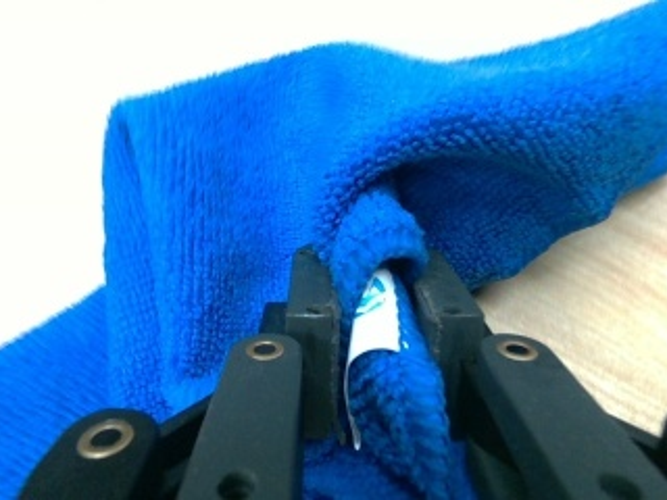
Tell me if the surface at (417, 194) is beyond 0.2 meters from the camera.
No.

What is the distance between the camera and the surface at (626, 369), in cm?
Approximately 11 centimeters.

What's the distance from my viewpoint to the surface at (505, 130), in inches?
Approximately 3 inches.

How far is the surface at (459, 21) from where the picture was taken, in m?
Approximately 0.18 meters.

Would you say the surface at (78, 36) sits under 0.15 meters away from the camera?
No.

